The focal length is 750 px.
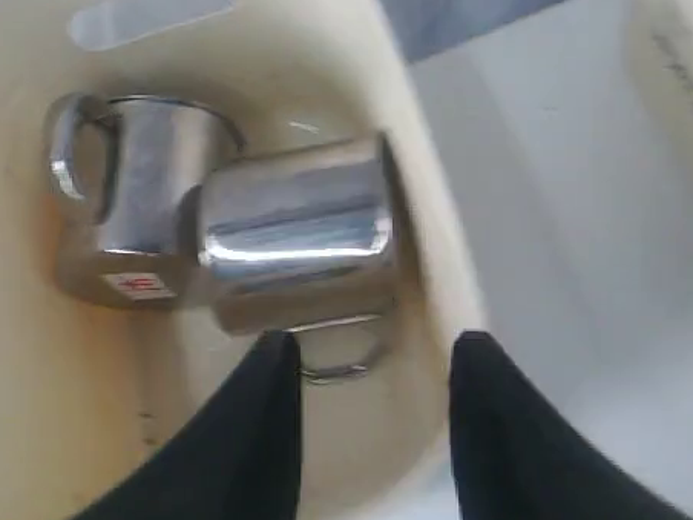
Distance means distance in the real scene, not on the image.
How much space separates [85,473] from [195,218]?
11.6 centimetres

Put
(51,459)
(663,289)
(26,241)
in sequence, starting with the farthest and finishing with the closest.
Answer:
(663,289), (26,241), (51,459)

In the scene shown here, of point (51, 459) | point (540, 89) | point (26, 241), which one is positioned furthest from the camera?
point (540, 89)

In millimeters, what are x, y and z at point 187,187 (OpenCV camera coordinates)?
(-77, -35, 368)

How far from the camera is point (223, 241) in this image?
12.78 inches

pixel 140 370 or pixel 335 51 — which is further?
pixel 140 370

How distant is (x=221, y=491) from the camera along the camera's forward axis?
0.077 metres

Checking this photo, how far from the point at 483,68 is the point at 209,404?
376mm

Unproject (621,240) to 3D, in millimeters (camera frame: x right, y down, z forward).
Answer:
(140, -10, 384)

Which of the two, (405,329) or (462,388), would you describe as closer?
(462,388)

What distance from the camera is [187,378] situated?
1.288 ft

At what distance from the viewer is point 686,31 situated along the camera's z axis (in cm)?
32.0

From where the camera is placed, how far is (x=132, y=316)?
1.343ft

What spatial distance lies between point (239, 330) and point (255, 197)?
78 millimetres

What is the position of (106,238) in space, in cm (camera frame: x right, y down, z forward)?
(-10.9, -1.0, 34.9)

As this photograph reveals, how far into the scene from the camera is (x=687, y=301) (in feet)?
1.209

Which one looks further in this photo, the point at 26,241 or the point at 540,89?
the point at 540,89

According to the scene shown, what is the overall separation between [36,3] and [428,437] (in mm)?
257

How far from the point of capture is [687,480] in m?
0.343

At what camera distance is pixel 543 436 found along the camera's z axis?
0.284ft

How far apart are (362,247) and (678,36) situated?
6.72 inches

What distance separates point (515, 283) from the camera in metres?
0.385
